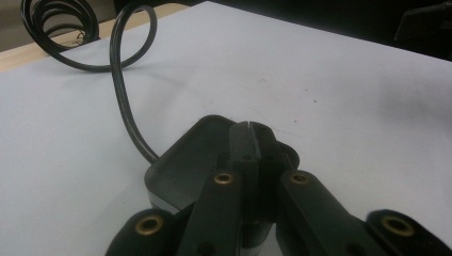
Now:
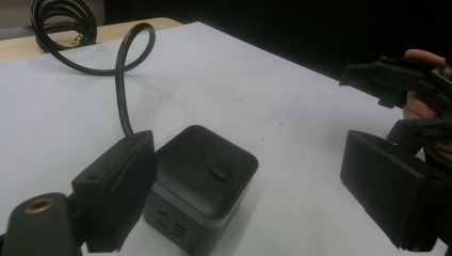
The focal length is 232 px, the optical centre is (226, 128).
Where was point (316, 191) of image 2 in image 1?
[371, 180]
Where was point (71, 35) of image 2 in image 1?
[75, 35]
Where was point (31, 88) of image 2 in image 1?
[33, 95]
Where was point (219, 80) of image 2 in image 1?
[236, 60]
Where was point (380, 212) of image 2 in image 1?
on the gripper
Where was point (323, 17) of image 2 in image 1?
out of view
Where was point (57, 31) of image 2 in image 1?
[61, 33]
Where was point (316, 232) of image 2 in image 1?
hidden
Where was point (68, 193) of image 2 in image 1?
[73, 212]
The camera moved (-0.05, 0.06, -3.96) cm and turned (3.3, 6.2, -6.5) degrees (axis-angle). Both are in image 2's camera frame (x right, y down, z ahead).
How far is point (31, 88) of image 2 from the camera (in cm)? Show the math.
In image 1: (33, 95)
Lens distortion: small
Without the rotation = (33, 95) rotated by (-3.3, -6.2, 6.5) degrees = (-7, 81)
Disparity in x = -7 - 31 = -38 px
Pixels from centre = -7 - 226 = -233 px
Depth = (focal length · move right - pixels from centre · move ahead) / disparity = (232 · (-0.05) - (-233) · (-3.96)) / (-38) = (-11.6 - 922.68) / (-38) = -934.28 / (-38) = 24.6 cm
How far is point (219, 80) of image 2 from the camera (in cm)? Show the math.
In image 1: (236, 60)
Lens distortion: small
Without the rotation = (236, 60) rotated by (-3.3, -6.2, 6.5) degrees = (218, 74)
Disparity in y = 74 - 80 = -6 px, too small to triangulate
Depth by eye ≈ 35.5 cm
